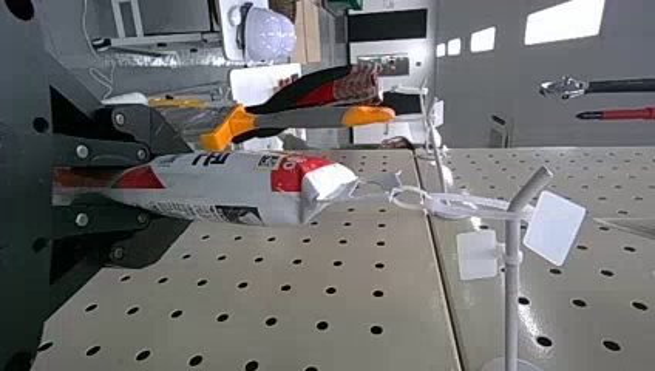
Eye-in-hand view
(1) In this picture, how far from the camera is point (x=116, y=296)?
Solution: I'd estimate 215 mm.
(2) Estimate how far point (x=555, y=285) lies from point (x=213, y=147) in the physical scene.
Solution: Around 257 mm, point to point.
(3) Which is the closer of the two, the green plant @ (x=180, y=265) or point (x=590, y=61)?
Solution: I can't spot any green plant.
